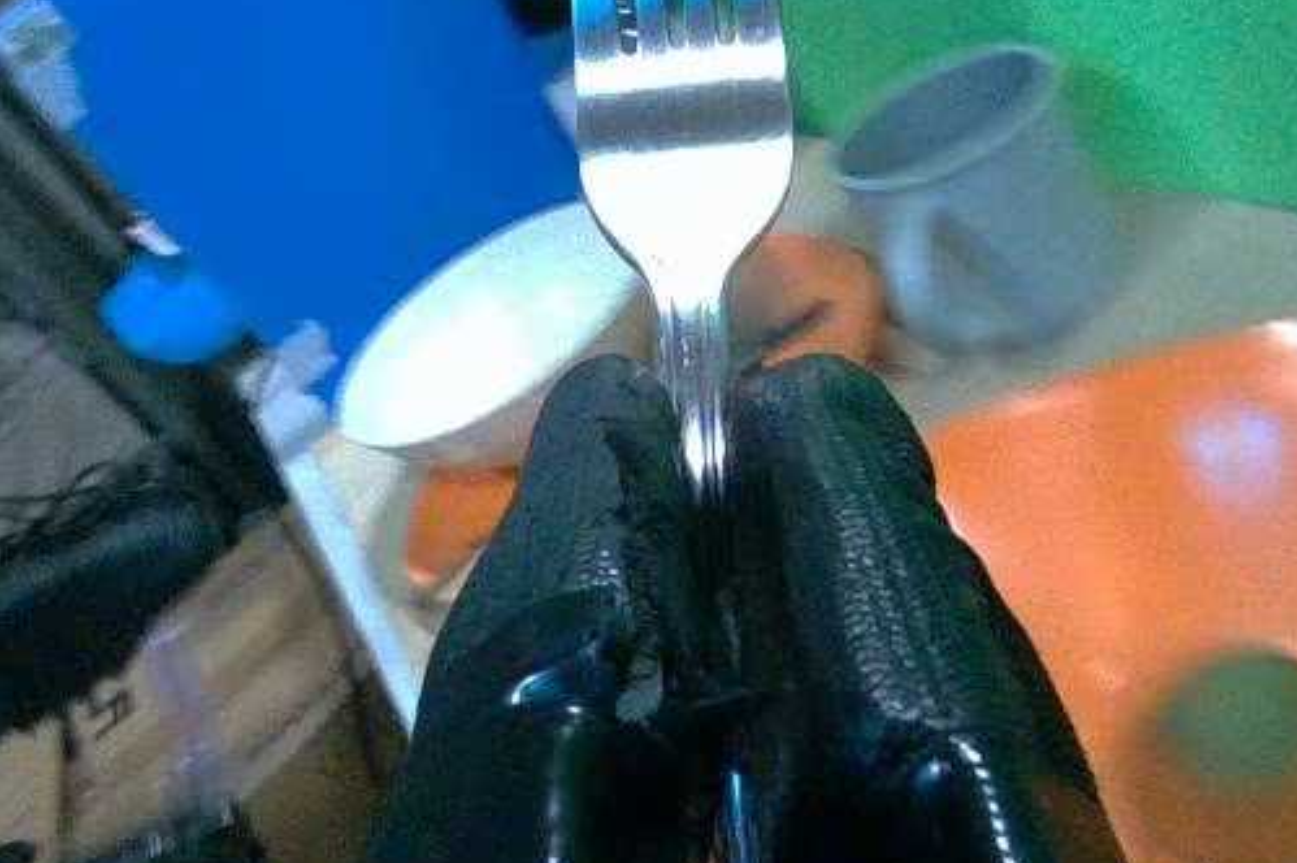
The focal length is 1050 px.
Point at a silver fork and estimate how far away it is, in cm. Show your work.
Position in the image: (682, 97)
Endpoints: (578, 108), (789, 97)
Span in the image = sqrt((789 - 578)**2 + (108 - 97)**2) = 211 px
Physical span ~ 2.4 cm
Distance = focal length * physical span / span in the image = 1050 * 2.4 / 211 = 11.9 cm
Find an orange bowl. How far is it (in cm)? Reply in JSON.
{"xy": [1173, 510], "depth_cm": 24.5}
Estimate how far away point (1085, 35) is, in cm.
36.3
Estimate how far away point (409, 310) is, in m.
0.533
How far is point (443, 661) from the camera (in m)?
0.066
